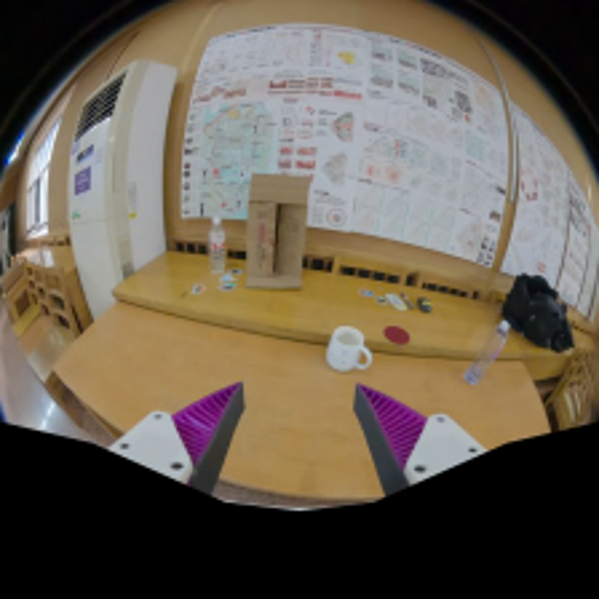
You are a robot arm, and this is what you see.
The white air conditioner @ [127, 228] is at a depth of 74.8 centimeters.
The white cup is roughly 10.3 centimeters across.
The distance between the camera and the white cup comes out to 55.5 centimeters.
